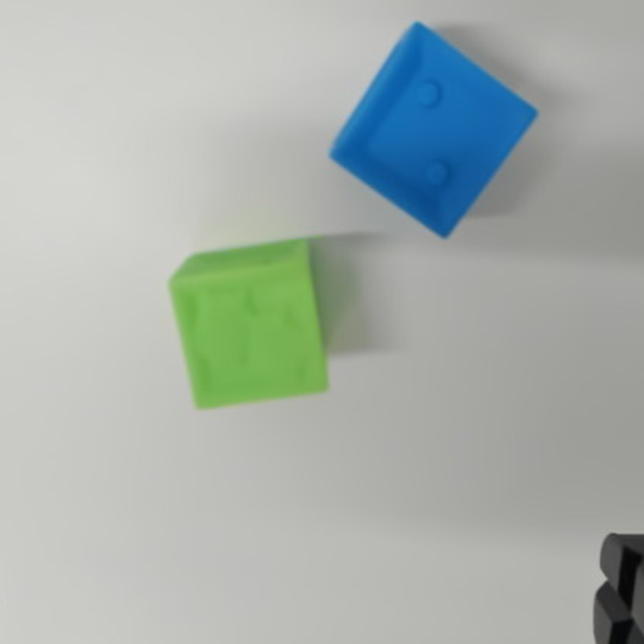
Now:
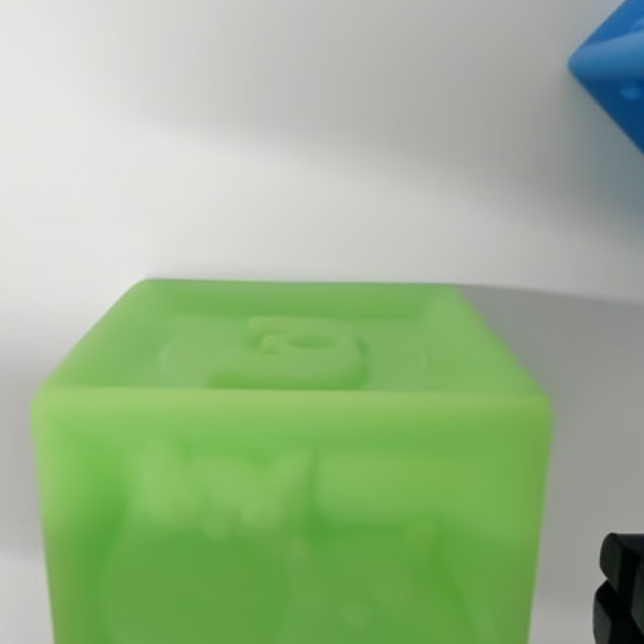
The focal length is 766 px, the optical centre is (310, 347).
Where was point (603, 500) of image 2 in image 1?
[386, 312]
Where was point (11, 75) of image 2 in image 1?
[133, 187]
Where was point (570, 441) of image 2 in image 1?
[367, 290]
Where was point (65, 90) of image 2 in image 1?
[153, 188]
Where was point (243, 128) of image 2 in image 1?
[218, 191]
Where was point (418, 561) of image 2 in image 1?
[283, 312]
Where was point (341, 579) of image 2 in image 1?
[262, 322]
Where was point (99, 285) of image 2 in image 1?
[174, 258]
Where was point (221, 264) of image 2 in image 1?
[219, 242]
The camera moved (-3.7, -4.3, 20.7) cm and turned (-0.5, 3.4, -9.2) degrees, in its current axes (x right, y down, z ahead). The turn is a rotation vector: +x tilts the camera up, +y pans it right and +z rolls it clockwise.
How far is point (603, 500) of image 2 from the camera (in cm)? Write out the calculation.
Match in image 1: (386, 312)
Lens distortion: small
Without the rotation = (386, 312) rotated by (0.5, -3.4, 9.2) degrees = (346, 314)
Parallax in x = 346 - 603 = -257 px
Pixels from centre = 346 - 310 = 36 px
Depth = (focal length * move right - pixels from centre * move ahead) / parallax = (766 * (-3.7) - 36 * 20.7) / (-257) = (-2834.2 - 745.2) / (-257) = -3579.4 / (-257) = 13.9 cm
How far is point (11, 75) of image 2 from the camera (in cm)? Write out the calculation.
Match in image 1: (133, 187)
Lens distortion: small
Without the rotation = (133, 187) rotated by (0.5, -3.4, 9.2) degrees = (113, 147)
Parallax in x = 113 - 11 = 102 px
Pixels from centre = 113 - 310 = -197 px
Depth = (focal length * move right - pixels from centre * move ahead) / parallax = (766 * (-3.7) - (-197) * 20.7) / 102 = (-2834.2 - (-4077.9)) / 102 = 1243.7 / 102 = 12.2 cm
